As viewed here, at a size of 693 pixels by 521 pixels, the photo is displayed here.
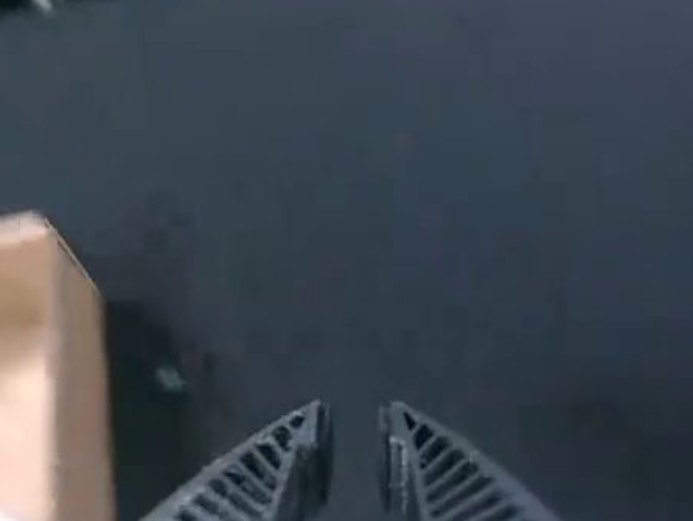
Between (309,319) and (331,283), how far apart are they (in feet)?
0.051

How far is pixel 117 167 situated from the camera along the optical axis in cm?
29.3

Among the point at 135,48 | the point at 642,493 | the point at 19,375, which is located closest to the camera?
the point at 642,493

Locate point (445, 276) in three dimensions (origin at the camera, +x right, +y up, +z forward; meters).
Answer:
(0.035, -0.006, 0.249)

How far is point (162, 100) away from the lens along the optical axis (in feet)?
1.009

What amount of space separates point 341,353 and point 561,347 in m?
0.074

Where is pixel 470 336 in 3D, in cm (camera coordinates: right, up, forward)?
(4.2, -2.6, 23.6)

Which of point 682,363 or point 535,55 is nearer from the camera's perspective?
point 682,363

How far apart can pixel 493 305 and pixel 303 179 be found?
0.090 meters

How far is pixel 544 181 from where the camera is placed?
262 millimetres

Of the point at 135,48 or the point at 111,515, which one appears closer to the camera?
the point at 111,515

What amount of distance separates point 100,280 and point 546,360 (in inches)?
6.44

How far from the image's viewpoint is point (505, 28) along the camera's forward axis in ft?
0.991

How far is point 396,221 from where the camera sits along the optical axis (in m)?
0.262

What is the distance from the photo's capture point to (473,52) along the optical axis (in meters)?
0.298

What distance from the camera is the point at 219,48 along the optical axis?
0.318 metres

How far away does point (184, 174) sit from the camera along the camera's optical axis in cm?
28.7

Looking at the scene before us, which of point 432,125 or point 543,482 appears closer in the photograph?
point 543,482

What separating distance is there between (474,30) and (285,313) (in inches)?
5.89

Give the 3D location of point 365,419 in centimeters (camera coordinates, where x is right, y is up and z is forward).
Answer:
(0.6, -5.2, 22.7)

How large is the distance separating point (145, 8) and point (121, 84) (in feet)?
0.151

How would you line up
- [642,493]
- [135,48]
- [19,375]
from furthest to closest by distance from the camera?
[135,48]
[19,375]
[642,493]

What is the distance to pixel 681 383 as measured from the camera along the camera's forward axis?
0.218m
